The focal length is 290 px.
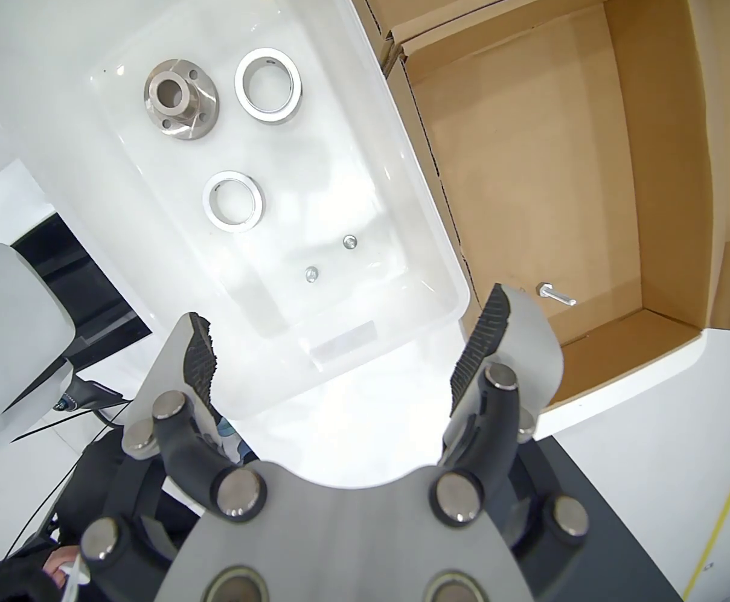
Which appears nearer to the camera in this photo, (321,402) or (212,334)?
(212,334)

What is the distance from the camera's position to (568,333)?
327 mm

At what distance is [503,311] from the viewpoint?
0.331 ft

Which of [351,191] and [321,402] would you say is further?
[321,402]

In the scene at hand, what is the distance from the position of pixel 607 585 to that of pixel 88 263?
138.2 cm

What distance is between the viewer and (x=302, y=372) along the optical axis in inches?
9.05

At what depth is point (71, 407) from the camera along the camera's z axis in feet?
2.136

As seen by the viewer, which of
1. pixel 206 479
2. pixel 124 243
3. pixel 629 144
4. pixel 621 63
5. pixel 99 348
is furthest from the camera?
pixel 99 348

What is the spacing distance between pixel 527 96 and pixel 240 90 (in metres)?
0.235

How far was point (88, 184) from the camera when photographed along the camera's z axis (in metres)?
0.188

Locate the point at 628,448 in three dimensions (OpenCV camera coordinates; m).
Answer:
(1.400, 0.787, 1.503)

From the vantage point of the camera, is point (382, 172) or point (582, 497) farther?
point (582, 497)

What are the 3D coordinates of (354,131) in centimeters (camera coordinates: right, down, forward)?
(-1.2, -13.8, 23.1)

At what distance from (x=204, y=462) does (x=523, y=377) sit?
8.7 cm

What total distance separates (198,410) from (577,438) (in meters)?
1.876

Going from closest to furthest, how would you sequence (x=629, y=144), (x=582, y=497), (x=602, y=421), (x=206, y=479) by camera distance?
(x=206, y=479) → (x=629, y=144) → (x=582, y=497) → (x=602, y=421)

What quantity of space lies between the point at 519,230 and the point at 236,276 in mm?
274

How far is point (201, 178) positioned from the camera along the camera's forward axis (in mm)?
233

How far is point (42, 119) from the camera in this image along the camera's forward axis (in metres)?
0.165

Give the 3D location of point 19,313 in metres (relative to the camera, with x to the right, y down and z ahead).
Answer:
(-0.360, 0.014, 0.261)

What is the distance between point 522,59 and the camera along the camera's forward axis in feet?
0.745

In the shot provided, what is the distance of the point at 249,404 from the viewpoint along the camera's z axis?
0.221 metres

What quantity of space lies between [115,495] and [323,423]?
297 mm
